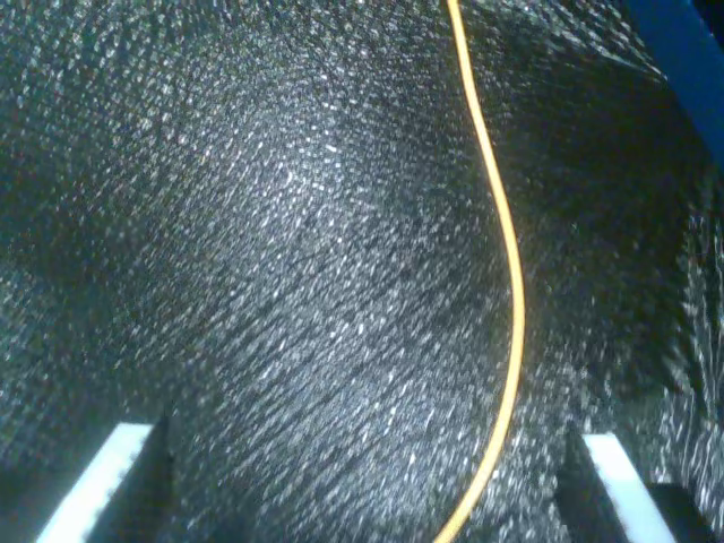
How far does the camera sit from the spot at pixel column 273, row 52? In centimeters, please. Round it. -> 45 cm
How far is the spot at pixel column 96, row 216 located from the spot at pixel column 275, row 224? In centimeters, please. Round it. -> 11 cm
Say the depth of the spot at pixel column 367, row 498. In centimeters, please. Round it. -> 36 cm
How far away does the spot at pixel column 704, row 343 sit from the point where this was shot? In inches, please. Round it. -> 15 in
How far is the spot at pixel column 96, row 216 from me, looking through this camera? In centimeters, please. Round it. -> 41 cm
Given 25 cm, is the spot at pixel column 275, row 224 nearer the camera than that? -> no
